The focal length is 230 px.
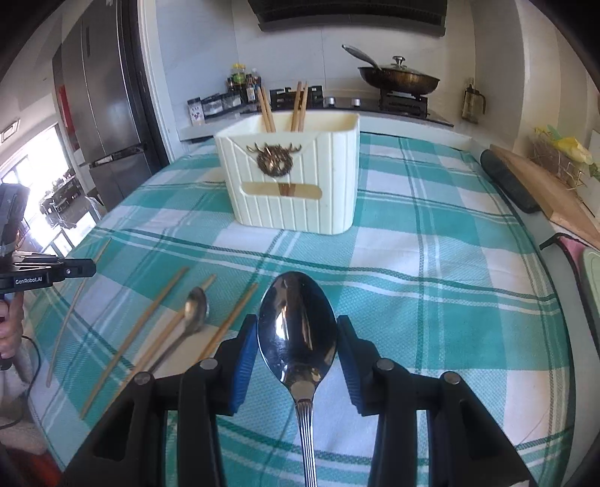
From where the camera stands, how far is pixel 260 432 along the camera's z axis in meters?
0.130

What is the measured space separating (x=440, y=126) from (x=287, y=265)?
0.637 m

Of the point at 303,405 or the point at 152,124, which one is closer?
the point at 303,405

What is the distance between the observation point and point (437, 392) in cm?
6.0

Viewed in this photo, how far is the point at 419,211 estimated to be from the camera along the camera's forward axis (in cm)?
29.2

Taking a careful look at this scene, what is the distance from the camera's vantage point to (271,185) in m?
0.244

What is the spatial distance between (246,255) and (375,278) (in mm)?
143

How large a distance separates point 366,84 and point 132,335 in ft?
4.151

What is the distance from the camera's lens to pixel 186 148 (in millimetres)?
789

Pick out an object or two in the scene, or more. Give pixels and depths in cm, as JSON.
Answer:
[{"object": "large steel spoon", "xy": [296, 326], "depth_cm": 10.7}]

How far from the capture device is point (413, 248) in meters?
0.242

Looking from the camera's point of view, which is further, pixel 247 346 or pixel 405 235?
pixel 405 235

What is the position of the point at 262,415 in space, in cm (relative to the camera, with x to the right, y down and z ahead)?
(-2.5, 11.4, 13.9)

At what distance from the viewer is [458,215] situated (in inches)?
11.00

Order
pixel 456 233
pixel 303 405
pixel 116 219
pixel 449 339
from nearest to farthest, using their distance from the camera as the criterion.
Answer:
pixel 303 405 → pixel 449 339 → pixel 456 233 → pixel 116 219

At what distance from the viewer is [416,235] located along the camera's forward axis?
0.258 m

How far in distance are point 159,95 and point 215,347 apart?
2.924 ft

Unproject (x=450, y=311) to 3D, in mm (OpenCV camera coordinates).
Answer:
(148, 50, 182)
